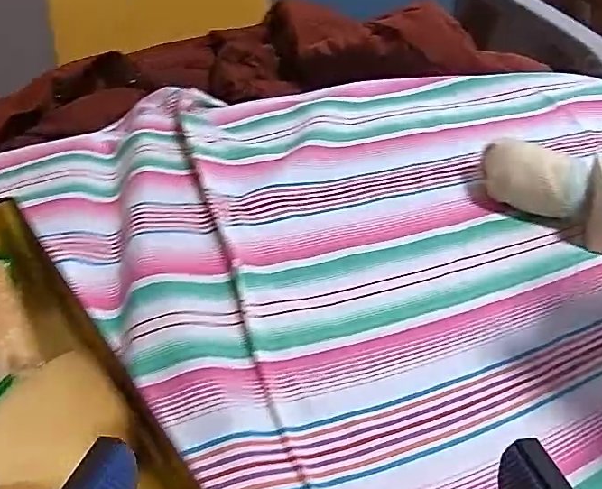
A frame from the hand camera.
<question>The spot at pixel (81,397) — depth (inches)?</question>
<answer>Close to 8.3 inches.</answer>
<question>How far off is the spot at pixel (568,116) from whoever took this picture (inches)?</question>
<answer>Its depth is about 18.6 inches.</answer>
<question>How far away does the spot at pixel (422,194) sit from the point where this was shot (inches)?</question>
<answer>Estimated at 15.1 inches.</answer>
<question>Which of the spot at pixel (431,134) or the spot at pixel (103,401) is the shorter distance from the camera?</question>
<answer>Should be the spot at pixel (103,401).</answer>
